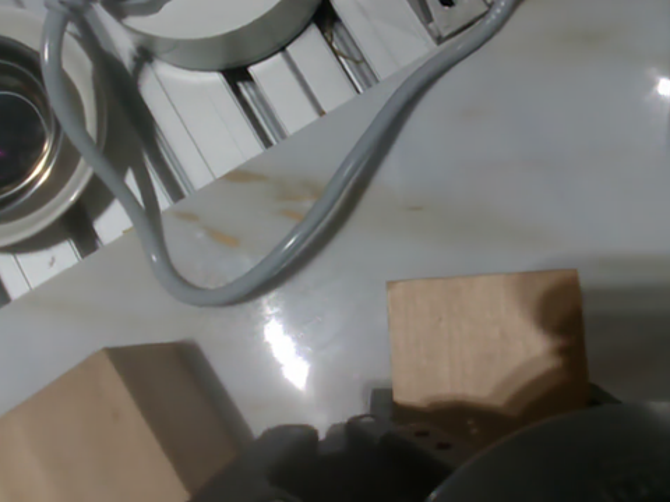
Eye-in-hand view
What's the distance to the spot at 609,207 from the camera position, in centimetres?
24.5 cm
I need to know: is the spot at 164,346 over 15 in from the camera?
no
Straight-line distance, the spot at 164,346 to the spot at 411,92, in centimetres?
14.0 cm
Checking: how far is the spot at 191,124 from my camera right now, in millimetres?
273 mm
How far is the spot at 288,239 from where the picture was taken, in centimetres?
23.7 cm
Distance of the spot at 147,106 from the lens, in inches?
10.9 in
